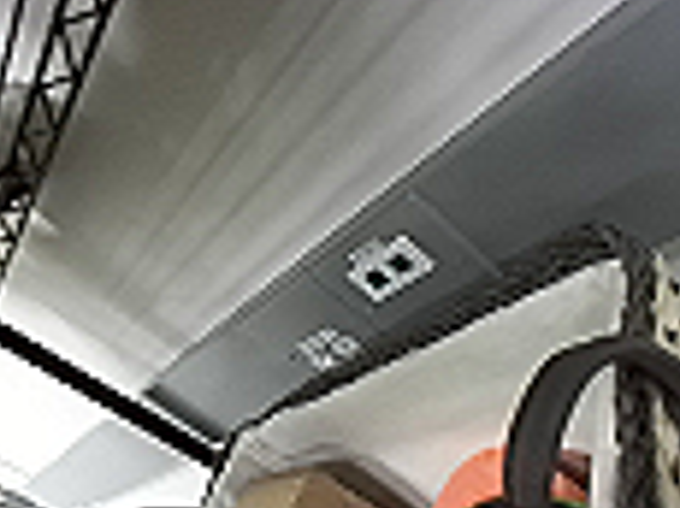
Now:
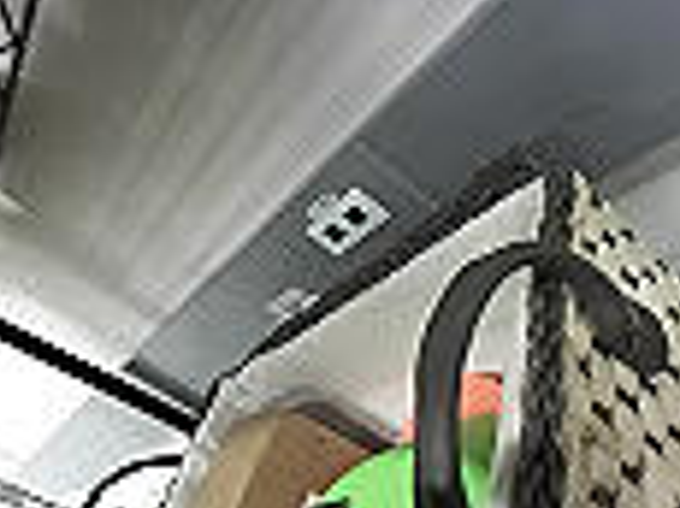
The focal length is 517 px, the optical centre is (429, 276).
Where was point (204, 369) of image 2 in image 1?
[225, 402]
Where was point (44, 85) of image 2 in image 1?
[97, 115]
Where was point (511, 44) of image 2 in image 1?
[580, 104]
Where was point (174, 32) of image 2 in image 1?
[231, 71]
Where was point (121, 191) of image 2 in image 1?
[159, 220]
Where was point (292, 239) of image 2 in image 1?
[331, 281]
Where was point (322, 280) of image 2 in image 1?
[359, 325]
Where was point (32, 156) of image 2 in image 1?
[76, 181]
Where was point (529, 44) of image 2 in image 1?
[599, 105]
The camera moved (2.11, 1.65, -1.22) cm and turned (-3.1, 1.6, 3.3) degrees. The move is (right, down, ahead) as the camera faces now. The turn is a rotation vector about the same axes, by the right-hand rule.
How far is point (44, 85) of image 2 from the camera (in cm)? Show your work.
Same point in image 1: (97, 115)
Lens distortion: small
Without the rotation = (97, 115) rotated by (3.1, -1.6, -3.3) degrees = (60, 101)
Disparity in x = 60 - 44 = 16 px
Pixels from centre = 60 - 429 = -369 px
Depth = (focal length * move right - pixels from centre * move ahead) / disparity = (517 * 2.11 - (-369) * (-1.22)) / 16 = (1090.87 - 450.18) / 16 = 640.69 / 16 = 40.0 cm
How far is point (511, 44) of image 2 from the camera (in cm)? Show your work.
Same point in image 1: (580, 104)
Lens distortion: small
Without the rotation = (580, 104) rotated by (3.1, -1.6, -3.3) degrees = (556, 66)
Disparity in x = 556 - 511 = 45 px
Pixels from centre = 556 - 429 = 127 px
Depth = (focal length * move right - pixels from centre * move ahead) / disparity = (517 * 2.11 - 127 * (-1.22)) / 45 = (1090.87 - (-154.94)) / 45 = 1245.81 / 45 = 27.7 cm
